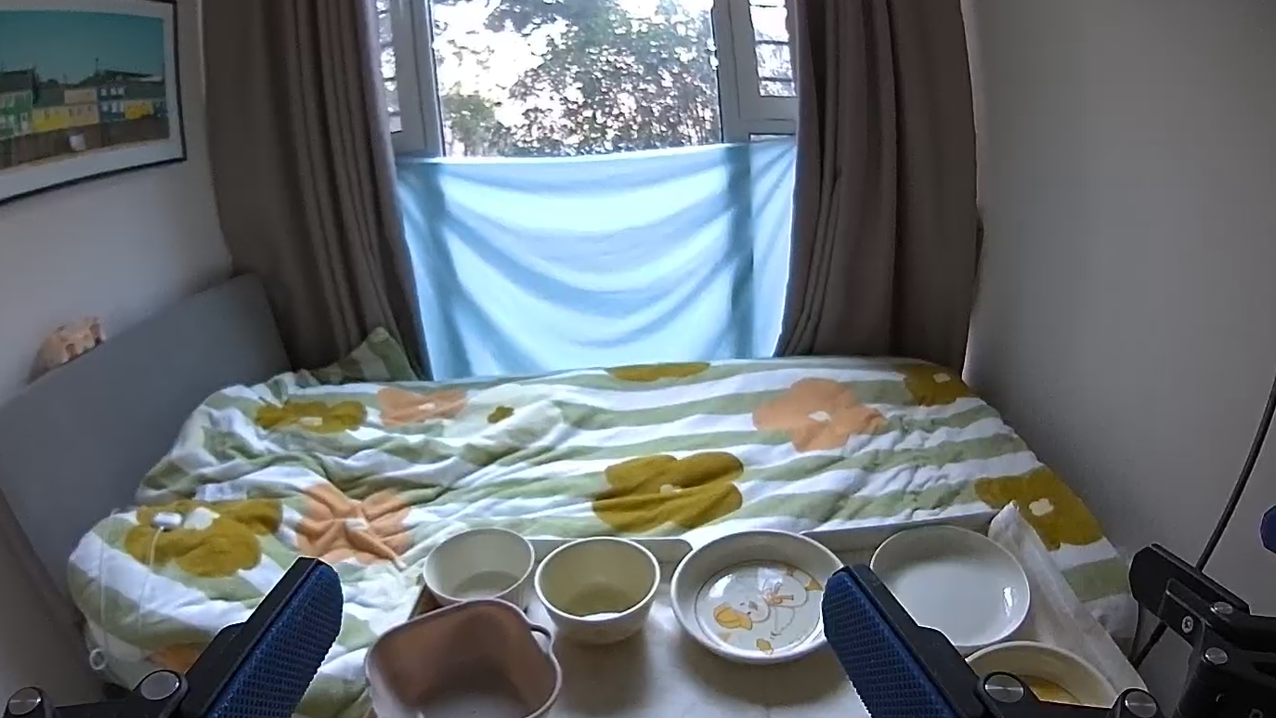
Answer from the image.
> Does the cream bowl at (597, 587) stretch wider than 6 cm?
Yes.
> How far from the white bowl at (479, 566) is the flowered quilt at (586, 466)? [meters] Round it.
Roughly 0.59 m.
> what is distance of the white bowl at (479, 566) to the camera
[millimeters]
Roughly 634 mm.
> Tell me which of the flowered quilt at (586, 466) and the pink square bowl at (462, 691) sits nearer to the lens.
The pink square bowl.
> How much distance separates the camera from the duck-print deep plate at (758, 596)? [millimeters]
Roughly 569 mm.
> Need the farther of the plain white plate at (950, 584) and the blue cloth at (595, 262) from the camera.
The blue cloth.
